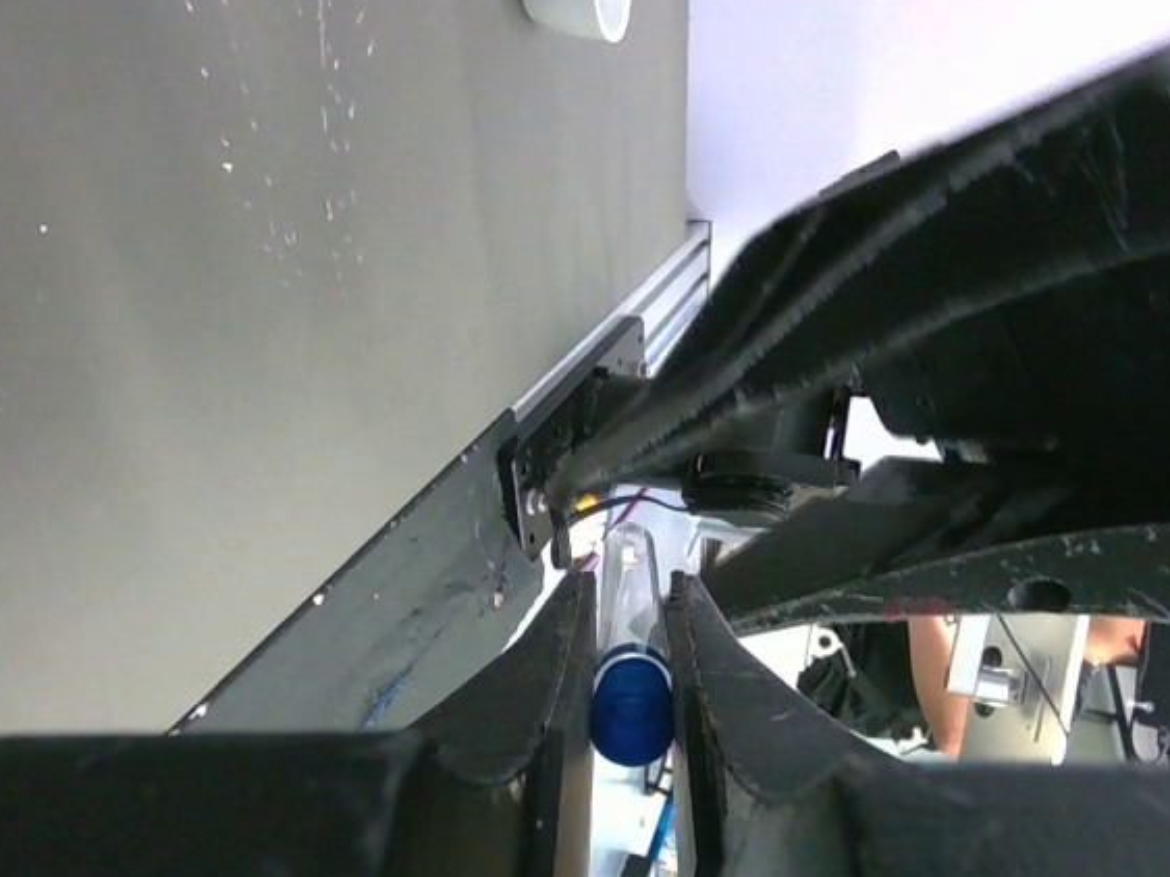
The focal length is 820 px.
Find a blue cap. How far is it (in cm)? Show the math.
Position in the image: (632, 695)
Edges: (631, 653), (631, 765)
Apparent size = 765 − 653 = 112 px
True size ≈ 1.5 cm
Depth = focal length × true size ÷ apparent size = 820 × 1.5 ÷ 112 = 11.0 cm
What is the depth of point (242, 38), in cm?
20.8
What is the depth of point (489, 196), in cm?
34.4
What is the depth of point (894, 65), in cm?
60.3
